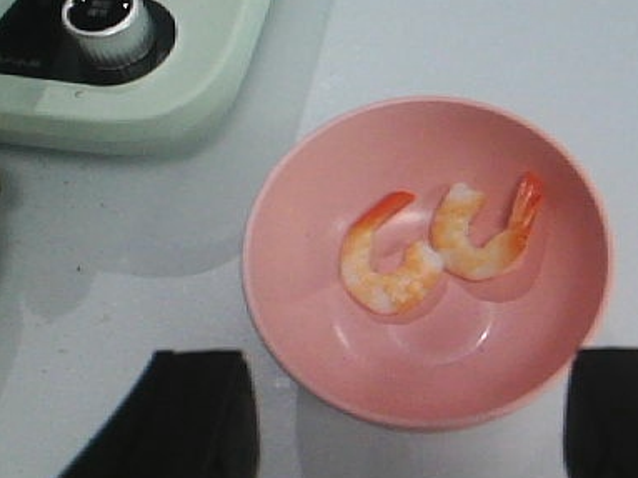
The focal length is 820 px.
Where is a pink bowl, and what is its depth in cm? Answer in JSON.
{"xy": [457, 362], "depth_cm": 32.5}
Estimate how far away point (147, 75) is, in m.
0.344
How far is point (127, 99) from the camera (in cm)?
33.9
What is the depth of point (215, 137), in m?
0.400
